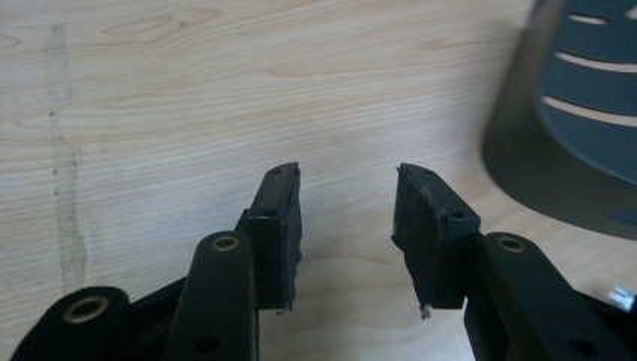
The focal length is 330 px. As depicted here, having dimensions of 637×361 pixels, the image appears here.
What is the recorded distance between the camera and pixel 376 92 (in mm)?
172

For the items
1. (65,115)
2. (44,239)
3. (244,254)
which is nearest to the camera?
(244,254)

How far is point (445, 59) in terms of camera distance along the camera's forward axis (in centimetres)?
18.7

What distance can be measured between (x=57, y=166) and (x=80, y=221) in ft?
0.10

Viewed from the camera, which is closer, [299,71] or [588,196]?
[588,196]

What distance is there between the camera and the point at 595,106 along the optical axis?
0.18m

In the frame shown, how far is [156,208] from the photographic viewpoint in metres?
0.14

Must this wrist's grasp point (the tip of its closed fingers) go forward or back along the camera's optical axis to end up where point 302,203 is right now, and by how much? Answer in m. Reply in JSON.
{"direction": "forward", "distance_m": 0.029}

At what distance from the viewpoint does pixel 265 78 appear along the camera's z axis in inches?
6.65

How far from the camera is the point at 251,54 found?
17.5 cm

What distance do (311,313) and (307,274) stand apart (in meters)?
0.01

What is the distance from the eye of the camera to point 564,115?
17.6 centimetres

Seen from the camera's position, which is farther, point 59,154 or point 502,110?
point 502,110

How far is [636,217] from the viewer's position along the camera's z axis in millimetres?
133

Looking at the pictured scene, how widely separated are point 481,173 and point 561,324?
0.12m

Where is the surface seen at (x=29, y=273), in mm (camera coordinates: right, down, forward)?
(-109, 35, 122)

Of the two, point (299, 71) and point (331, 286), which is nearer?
point (331, 286)

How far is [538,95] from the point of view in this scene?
129mm

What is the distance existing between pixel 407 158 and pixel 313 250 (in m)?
0.06

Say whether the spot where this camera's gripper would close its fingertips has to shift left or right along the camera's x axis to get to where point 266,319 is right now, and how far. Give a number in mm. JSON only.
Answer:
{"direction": "left", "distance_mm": 29}

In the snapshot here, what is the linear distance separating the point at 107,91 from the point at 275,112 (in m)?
0.08

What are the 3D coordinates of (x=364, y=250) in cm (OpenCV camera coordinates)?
(1.9, 2.9, 13.7)

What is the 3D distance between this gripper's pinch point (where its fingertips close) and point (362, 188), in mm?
37

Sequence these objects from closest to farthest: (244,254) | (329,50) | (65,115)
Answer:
(244,254), (65,115), (329,50)

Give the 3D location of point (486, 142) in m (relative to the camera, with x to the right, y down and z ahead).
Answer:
(0.084, -0.019, 0.163)

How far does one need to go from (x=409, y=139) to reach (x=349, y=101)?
1.42 inches

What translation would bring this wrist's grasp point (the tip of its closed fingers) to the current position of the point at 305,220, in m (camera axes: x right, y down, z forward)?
(-0.015, 0.009, 0.026)
